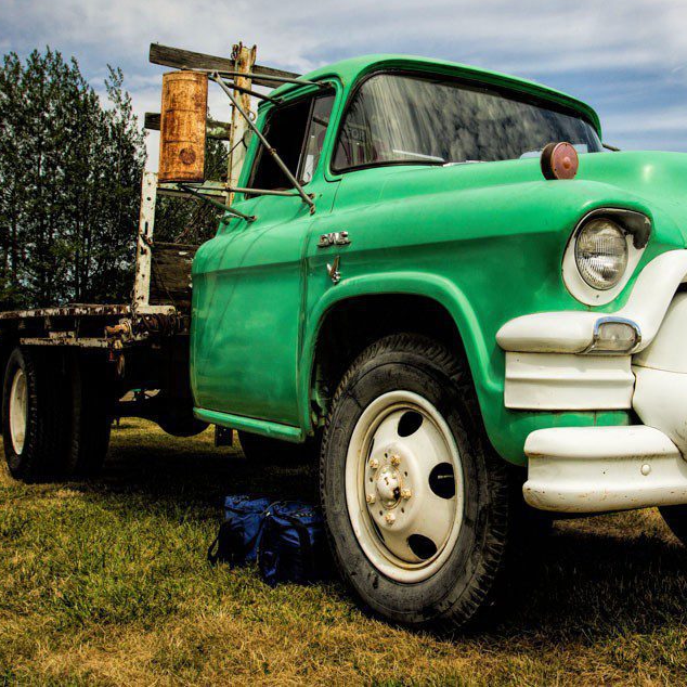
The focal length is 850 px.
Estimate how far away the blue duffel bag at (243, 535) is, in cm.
369.9
